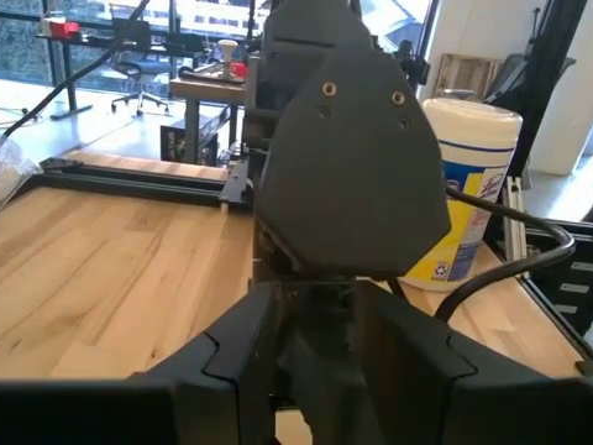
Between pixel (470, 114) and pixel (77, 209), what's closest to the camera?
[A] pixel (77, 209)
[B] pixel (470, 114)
[B] pixel (470, 114)
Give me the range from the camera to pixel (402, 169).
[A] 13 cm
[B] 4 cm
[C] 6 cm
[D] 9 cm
[A] 13 cm
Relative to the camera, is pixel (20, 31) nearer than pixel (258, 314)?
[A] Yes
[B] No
[B] No
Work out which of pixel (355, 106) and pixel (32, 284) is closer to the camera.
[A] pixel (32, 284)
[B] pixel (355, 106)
[B] pixel (355, 106)
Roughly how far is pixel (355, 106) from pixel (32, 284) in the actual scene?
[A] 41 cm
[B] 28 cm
[A] 41 cm
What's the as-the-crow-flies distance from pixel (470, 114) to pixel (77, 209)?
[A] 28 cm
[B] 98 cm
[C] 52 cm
[C] 52 cm
